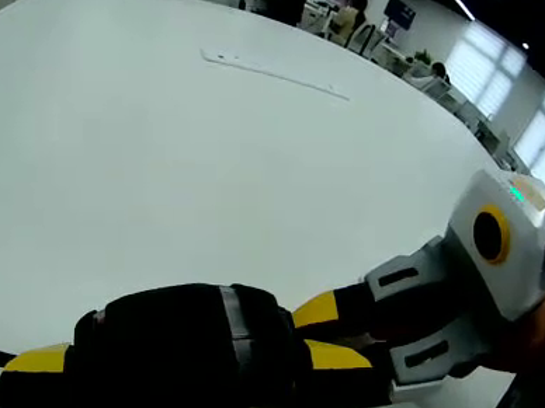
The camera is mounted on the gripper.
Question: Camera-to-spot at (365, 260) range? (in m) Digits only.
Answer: 0.251

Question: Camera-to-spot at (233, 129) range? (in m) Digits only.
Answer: 0.294

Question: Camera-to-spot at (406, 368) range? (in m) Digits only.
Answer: 0.130

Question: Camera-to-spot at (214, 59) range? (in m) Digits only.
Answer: 0.400

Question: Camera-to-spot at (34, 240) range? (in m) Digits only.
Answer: 0.137

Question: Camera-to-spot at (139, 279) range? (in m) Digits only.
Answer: 0.157

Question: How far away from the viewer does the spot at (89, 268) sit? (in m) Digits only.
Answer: 0.146

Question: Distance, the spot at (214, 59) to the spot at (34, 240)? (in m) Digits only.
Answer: 0.362

